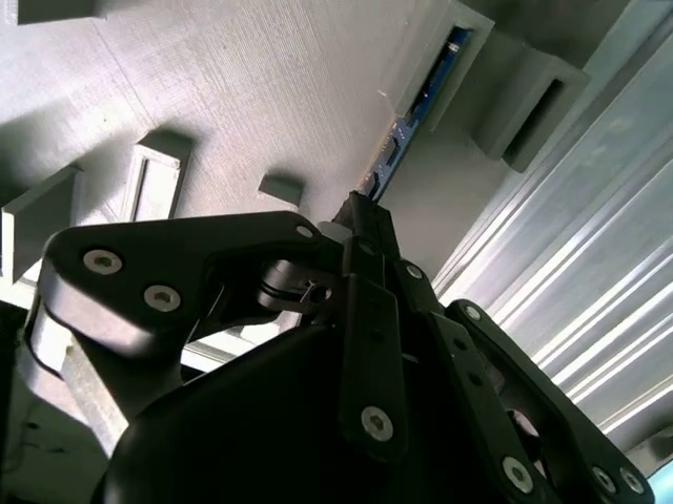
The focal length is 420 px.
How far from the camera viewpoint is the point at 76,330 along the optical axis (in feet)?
0.238

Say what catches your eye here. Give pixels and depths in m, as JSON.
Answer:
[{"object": "tray", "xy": [231, 95], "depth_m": 0.150}, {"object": "ribbed metal table", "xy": [589, 261], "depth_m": 0.196}]

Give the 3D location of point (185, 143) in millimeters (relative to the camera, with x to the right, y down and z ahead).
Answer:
(-57, -40, 159)

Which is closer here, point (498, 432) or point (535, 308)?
point (498, 432)

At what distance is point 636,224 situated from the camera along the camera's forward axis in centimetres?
18.4

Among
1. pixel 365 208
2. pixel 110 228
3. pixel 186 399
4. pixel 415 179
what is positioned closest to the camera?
pixel 186 399

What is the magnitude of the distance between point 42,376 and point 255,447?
4.8 centimetres

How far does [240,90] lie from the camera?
0.490 ft

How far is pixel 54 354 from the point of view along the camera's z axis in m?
0.076

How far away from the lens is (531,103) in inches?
5.18

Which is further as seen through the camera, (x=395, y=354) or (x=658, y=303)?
(x=658, y=303)

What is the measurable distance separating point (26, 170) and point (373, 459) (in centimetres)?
18.1

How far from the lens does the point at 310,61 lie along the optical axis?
0.144 meters

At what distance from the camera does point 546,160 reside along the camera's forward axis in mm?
169

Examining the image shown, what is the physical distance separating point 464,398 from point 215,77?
0.131 m

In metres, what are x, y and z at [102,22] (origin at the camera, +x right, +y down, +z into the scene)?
(-0.078, -0.076, 0.138)

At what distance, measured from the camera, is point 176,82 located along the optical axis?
0.485 ft

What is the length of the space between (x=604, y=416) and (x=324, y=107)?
0.255 m
